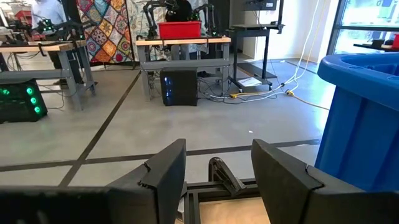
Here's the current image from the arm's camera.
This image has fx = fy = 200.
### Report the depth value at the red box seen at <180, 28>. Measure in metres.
2.56 m

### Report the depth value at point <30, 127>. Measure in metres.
2.23 m

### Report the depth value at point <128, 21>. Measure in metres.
4.36 m

